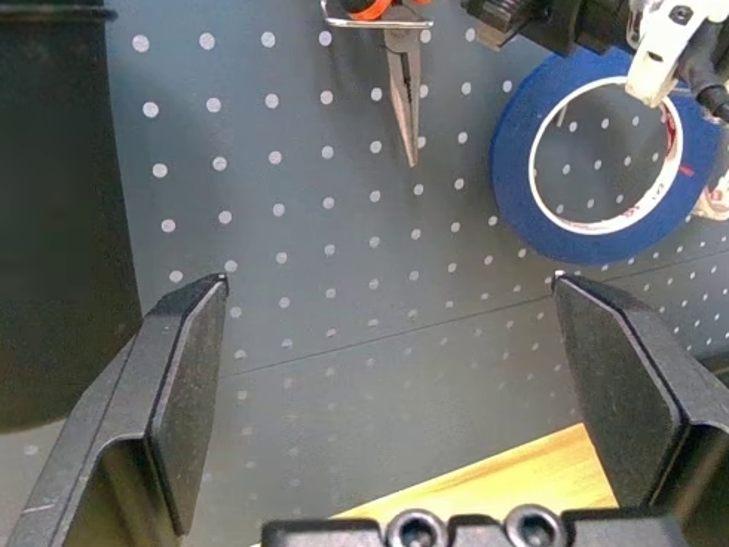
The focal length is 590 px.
Question: Pixel (648, 318) to pixel (23, 176), how far?
A: 8 inches
B: 5 inches
C: 11 inches
D: 15 inches
Answer: B

Question: i need the depth for pixel (23, 176)
A: 5 inches
B: 3 inches
C: 19 inches
D: 10 inches
Answer: A

Question: From this vantage point, how far off is pixel (590, 324)?
A: 4 inches
B: 3 inches
Answer: A

Question: Which has more distance from the camera: pixel (648, 318) or pixel (233, 409)?
A: pixel (648, 318)
B: pixel (233, 409)
Answer: B

Question: So how far away from us is pixel (30, 295) in this picture?
A: 9 inches
B: 6 inches
Answer: B

Question: How far away from the viewer does pixel (34, 24) sit?
A: 13 inches
B: 5 inches
C: 8 inches
Answer: B

